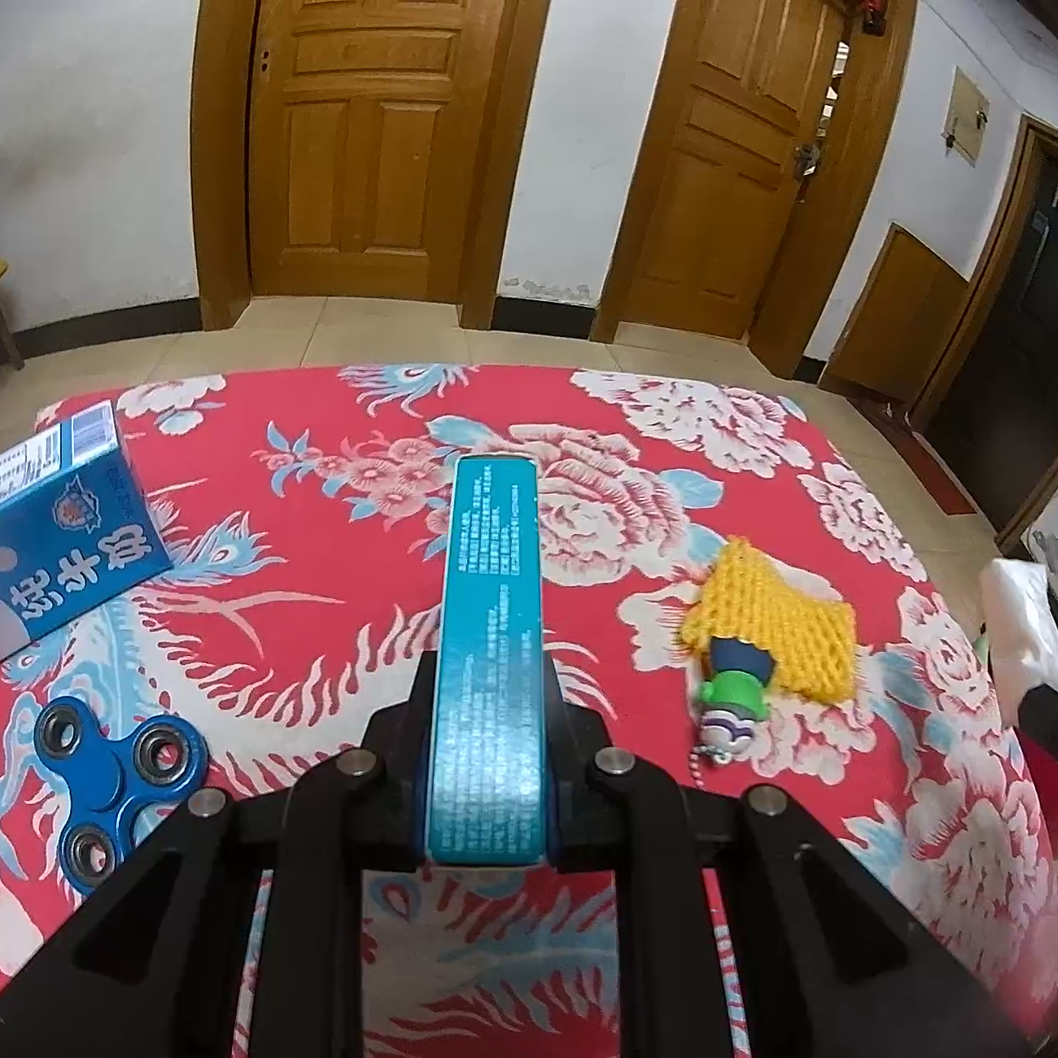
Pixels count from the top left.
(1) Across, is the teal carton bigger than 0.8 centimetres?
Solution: yes
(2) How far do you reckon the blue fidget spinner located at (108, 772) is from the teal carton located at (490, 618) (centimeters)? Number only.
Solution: 13
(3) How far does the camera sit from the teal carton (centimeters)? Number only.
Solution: 9
